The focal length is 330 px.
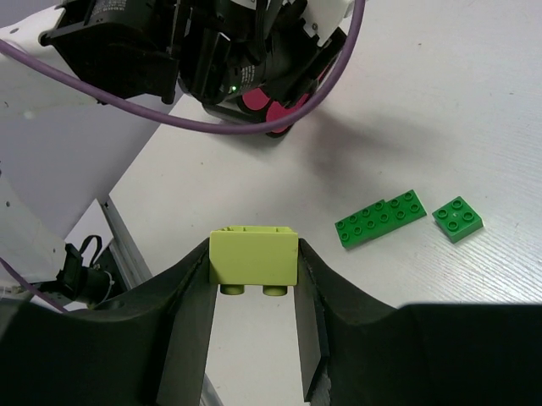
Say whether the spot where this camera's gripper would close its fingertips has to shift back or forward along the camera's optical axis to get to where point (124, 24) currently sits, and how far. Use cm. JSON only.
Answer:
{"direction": "forward", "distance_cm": 6.6}

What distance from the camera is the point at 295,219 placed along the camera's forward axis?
1.483 ft

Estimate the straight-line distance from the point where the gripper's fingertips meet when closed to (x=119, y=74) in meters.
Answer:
0.182

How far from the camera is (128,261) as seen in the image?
0.644 meters

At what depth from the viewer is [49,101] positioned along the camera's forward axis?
265 millimetres

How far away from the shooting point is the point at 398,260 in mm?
351

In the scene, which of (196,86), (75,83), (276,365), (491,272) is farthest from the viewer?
(276,365)

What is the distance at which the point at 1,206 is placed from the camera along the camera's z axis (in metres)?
0.383

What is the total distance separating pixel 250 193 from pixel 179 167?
8.92 inches

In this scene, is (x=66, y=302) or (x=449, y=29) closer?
(x=449, y=29)

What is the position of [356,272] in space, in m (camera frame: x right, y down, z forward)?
(0.096, 0.073, 0.372)

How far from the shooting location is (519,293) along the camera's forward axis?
0.282m

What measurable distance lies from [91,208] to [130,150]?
17.6 cm

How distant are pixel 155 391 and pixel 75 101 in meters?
0.268

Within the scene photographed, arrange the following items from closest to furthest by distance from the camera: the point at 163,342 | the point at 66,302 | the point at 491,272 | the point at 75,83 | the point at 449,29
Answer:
the point at 163,342
the point at 75,83
the point at 491,272
the point at 449,29
the point at 66,302

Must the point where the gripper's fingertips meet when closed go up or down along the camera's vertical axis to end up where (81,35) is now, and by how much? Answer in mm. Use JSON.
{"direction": "up", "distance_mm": 133}

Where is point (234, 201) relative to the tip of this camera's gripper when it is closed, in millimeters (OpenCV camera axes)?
(-54, -27, 389)

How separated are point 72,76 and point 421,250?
1.135 feet

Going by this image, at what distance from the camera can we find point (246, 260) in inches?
4.88

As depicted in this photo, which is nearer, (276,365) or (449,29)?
(276,365)

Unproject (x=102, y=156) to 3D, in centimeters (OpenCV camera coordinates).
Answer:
(-41.3, -12.5, 80.4)

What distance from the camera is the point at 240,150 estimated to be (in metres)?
0.585

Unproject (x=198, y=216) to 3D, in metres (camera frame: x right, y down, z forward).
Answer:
(-0.126, 0.014, 0.577)

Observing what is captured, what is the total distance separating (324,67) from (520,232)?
24.2 centimetres

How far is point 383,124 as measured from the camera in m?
0.435

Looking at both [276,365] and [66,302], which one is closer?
[276,365]

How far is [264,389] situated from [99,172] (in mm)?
677
